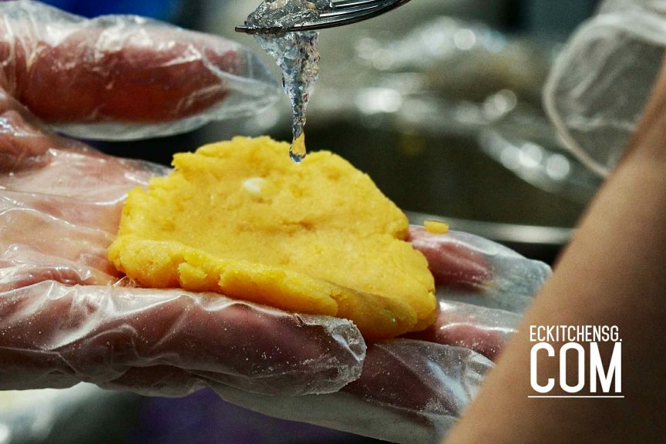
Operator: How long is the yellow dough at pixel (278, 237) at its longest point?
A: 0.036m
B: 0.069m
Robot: B
